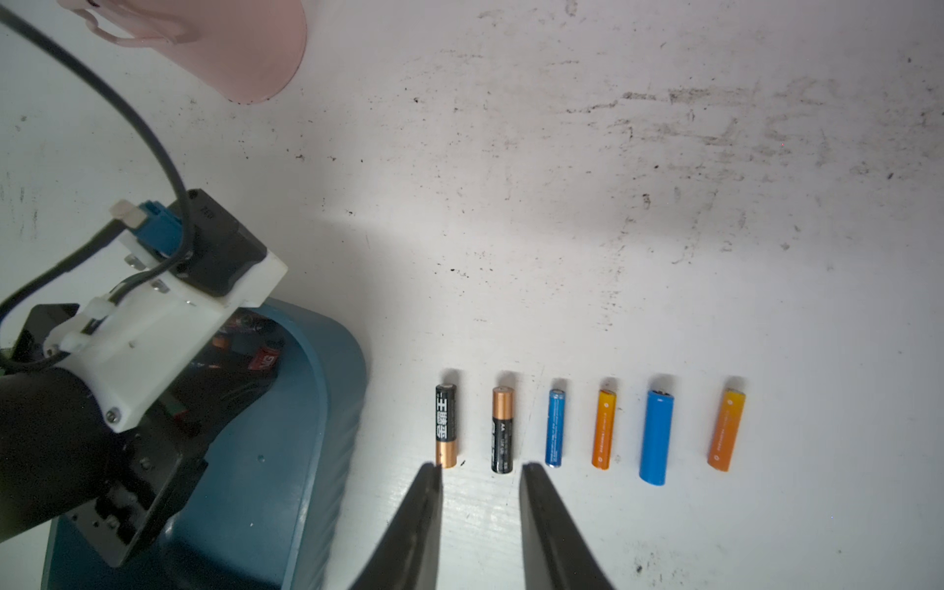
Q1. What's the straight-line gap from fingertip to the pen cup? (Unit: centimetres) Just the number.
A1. 27.5

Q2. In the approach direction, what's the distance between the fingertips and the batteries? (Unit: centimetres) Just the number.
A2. 8.7

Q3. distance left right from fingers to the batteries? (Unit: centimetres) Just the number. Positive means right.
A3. +5.0

